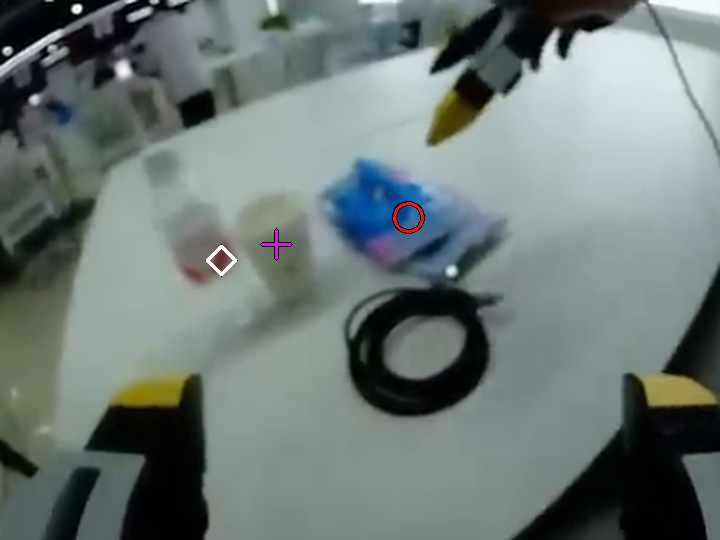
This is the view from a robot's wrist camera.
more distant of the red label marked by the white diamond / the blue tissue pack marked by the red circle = blue tissue pack
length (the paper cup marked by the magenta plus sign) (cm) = 10.3
